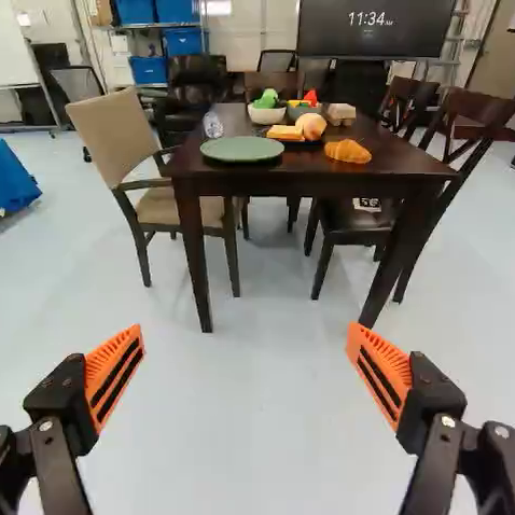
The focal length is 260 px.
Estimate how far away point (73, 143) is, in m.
3.384
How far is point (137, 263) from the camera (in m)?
1.455
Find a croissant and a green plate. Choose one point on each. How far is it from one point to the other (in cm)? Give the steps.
Croissant: at (346, 150), depth ≈ 68.5 cm
Green plate: at (233, 148), depth ≈ 78.3 cm
Offset across the image ≈ 31.0 cm
Depth offset = 78.3 - 68.5 = 9.8 cm
Total distance = √(offset across the image² + depth offset²) = √(31.0² + 9.8²) = 32.5 cm
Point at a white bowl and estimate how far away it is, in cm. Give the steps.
Location: (262, 115)
Opposite edges: (249, 113), (283, 116)
Apparent span = √((283 - 249)² + (116 - 113)²) = 34 px
Actual span ≈ 13.8 cm
Distance = focal length × actual span / apparent span = 260 × 13.8 / 34 = 105.5 cm
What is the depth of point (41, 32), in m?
3.557
